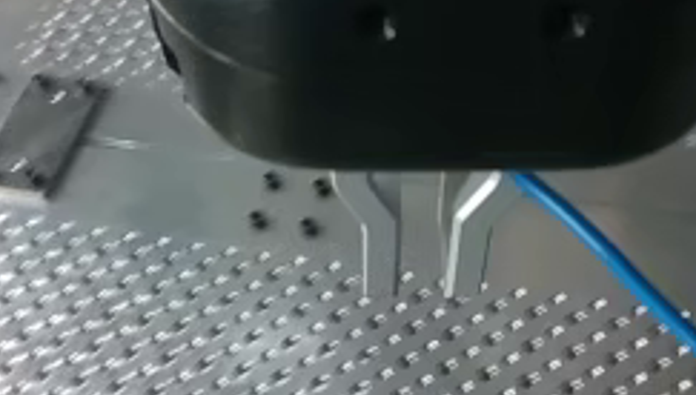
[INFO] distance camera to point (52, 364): 17 in.
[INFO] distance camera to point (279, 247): 19 in.
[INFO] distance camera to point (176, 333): 18 in.
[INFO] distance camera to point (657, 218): 19 in.
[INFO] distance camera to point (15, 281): 19 in.
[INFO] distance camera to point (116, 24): 24 in.
